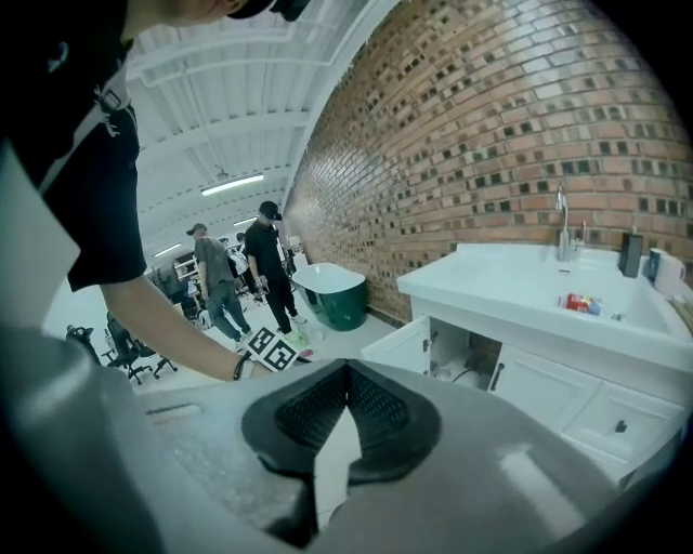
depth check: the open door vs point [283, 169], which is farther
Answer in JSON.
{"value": "point [283, 169]"}
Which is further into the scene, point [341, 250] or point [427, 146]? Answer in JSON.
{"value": "point [341, 250]"}
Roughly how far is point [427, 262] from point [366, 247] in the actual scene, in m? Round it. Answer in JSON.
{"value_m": 0.7}
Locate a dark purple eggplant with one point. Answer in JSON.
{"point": null}
